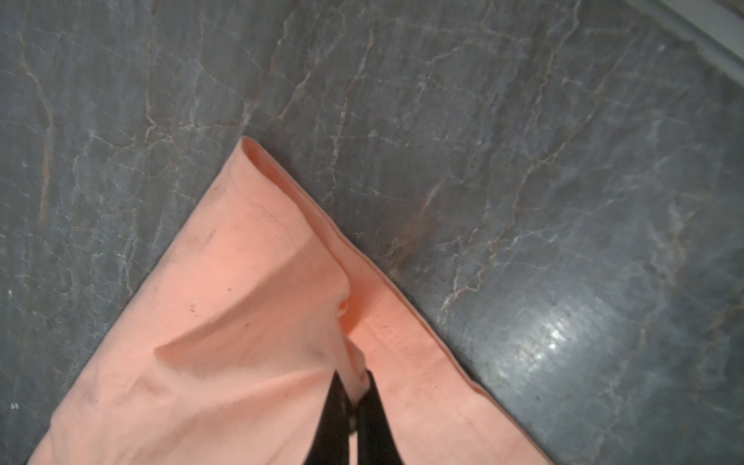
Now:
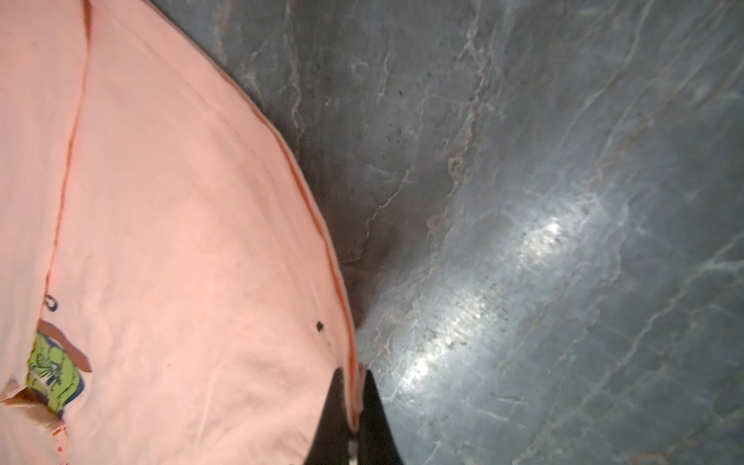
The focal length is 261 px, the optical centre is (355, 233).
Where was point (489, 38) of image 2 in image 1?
[629, 394]
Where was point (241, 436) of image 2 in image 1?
out of view
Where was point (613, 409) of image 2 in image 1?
out of view
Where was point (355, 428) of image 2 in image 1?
on the gripper
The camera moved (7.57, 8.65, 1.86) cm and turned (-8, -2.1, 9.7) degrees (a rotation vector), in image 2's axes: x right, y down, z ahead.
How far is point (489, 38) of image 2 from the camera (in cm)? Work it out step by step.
Match in image 1: (629, 394)
Lens distortion: small, but non-square pixels can throw off triangulation
Depth by eye ≈ 8.7 cm
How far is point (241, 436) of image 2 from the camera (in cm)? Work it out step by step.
Match in image 1: out of view, so can't triangulate
Depth by eye ≈ 16.6 cm
